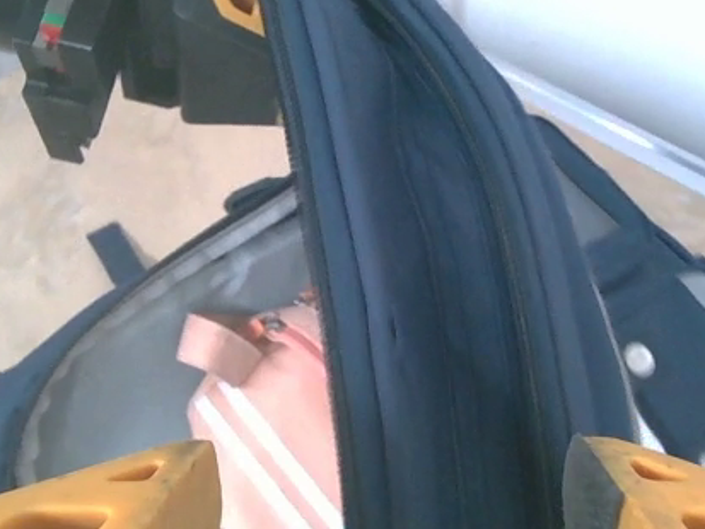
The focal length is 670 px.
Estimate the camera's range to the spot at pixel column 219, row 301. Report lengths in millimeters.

Roughly 333 millimeters.

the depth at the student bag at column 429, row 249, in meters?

Close to 0.137 meters.

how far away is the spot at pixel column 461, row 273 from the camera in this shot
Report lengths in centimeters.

The spot at pixel column 461, row 273 sits about 13.6 centimeters away.

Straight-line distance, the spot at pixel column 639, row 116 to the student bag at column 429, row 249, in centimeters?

They're about 58.2 centimeters apart.

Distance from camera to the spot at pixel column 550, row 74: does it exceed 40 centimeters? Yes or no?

yes

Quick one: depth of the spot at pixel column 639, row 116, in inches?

The depth is 25.0 inches.

